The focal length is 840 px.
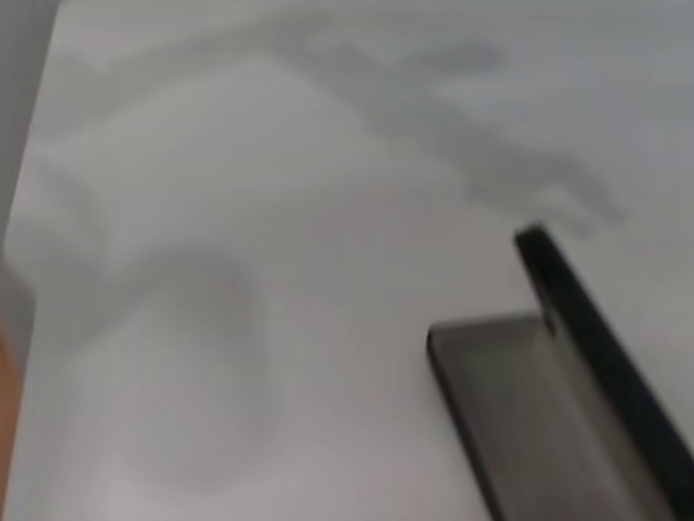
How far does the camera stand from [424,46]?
0.69 m

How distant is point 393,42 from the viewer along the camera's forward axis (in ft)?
2.29

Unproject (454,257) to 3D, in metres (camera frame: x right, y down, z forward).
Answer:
(0.063, -0.002, 0.492)

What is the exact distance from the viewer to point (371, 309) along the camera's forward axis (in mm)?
458

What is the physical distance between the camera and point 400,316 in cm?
45.4

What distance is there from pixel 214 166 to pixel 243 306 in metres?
0.14

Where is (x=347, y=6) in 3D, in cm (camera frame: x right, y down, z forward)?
(0.1, -22.3, 74.9)

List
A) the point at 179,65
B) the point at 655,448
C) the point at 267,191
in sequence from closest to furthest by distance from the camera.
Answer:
1. the point at 655,448
2. the point at 267,191
3. the point at 179,65

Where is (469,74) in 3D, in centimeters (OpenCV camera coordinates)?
(9.7, -14.6, 66.2)

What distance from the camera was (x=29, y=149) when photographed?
569 mm

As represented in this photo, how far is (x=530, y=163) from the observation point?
1.868 ft

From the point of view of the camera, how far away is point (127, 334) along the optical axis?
1.446ft

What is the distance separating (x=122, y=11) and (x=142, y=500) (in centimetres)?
48.2

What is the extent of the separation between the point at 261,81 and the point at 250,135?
7.6 cm

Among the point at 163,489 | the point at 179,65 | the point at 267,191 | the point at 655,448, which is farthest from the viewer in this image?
the point at 179,65

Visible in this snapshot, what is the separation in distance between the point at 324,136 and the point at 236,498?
0.29m

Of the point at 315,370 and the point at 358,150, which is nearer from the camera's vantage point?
the point at 315,370

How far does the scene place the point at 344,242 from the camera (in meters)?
0.50

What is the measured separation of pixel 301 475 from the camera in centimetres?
37.6

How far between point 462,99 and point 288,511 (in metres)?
0.37

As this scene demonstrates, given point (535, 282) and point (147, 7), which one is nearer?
point (535, 282)

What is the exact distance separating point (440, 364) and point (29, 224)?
26.0 centimetres

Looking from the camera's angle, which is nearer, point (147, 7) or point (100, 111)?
point (100, 111)
